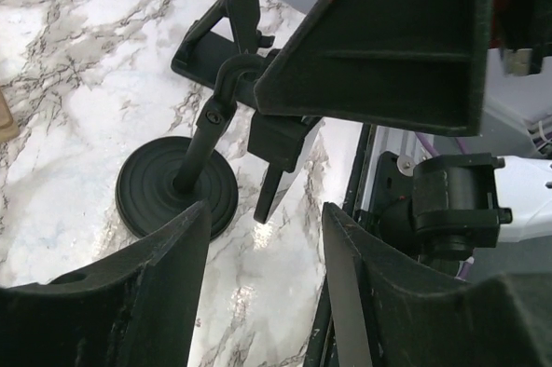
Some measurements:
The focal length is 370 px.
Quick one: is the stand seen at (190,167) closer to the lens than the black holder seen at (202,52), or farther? Closer.
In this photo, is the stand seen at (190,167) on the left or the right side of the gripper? Left.
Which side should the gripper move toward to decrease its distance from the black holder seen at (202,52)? Left.
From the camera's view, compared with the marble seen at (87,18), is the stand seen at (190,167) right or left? Right.
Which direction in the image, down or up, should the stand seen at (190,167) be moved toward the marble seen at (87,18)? Up.
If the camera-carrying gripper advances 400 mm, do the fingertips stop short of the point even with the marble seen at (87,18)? No.
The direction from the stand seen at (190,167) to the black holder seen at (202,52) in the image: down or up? Up.
